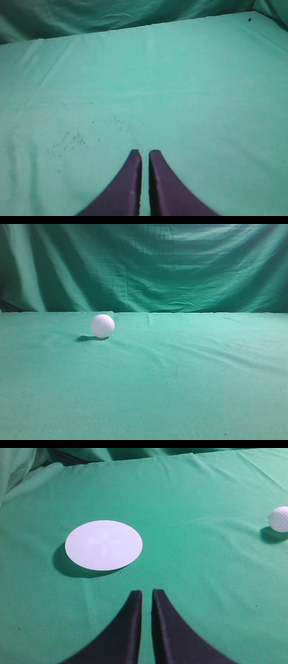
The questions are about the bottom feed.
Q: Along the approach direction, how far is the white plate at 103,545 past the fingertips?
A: around 22.4 centimeters
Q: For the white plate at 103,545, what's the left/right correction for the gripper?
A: 6.7 centimeters left
